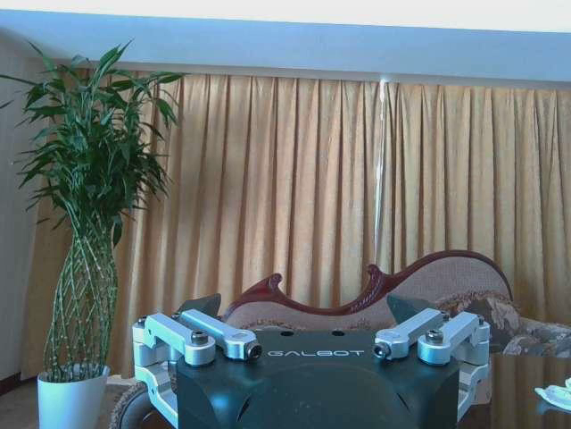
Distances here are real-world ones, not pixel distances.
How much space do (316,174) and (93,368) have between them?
1.85 m

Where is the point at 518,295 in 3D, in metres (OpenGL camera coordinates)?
(1.685, -0.554, -2.530)

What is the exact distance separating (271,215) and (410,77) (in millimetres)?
1466

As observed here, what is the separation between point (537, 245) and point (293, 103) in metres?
2.08

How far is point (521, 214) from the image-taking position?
261.7cm

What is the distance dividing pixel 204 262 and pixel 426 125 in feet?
6.46

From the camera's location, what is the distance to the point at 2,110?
2218mm

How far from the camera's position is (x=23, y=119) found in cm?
238.3

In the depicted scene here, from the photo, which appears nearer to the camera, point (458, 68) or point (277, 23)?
point (277, 23)

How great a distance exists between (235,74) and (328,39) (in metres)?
0.90

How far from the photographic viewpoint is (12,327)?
7.787 feet

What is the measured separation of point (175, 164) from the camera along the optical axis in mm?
2601

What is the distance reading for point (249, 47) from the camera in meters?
2.15

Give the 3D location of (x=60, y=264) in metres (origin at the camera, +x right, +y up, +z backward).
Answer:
(-1.614, -0.319, -2.471)

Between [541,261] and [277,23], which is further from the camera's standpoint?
[541,261]

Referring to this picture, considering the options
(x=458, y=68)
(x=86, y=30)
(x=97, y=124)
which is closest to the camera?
(x=97, y=124)

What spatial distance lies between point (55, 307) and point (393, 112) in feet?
8.26

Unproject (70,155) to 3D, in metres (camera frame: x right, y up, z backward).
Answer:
(-1.121, 0.326, -1.794)

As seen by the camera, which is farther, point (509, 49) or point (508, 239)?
point (508, 239)

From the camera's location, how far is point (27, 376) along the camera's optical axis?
2447 mm

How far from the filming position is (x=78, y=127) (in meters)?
1.78

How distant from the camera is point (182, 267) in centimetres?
254.8

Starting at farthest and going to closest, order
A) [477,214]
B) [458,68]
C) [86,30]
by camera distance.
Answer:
[477,214] → [458,68] → [86,30]
